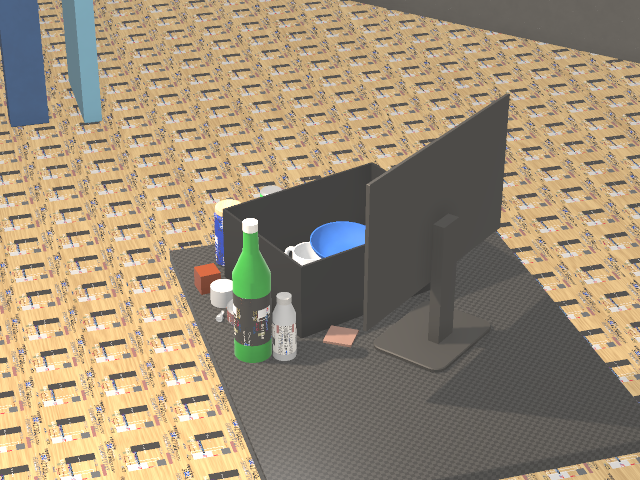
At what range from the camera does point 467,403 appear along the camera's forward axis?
2777mm

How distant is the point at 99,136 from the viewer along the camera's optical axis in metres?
5.60

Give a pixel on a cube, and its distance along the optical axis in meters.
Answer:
[205,277], 3.102 meters

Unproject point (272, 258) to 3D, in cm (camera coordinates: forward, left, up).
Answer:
(297.7, 9.8, -3.8)

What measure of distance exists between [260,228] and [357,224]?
219 millimetres

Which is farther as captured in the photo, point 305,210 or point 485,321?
point 305,210

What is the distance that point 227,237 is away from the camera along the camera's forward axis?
3.12 m

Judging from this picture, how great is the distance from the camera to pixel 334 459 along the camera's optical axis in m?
2.62

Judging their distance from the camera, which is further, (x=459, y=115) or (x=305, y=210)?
(x=459, y=115)

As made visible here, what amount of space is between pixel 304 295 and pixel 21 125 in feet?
9.92

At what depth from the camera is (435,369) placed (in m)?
2.86

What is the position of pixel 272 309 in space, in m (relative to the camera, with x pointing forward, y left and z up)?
(3.040, 0.100, -0.146)

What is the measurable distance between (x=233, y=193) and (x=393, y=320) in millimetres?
2229

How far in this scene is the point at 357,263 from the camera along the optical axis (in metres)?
2.98

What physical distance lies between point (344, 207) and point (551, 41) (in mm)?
3382

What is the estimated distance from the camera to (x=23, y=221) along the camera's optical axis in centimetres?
500.0

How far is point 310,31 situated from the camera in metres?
6.57

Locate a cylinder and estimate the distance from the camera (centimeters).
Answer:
(221, 292), 305.1 centimeters

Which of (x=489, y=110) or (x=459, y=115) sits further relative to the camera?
(x=459, y=115)
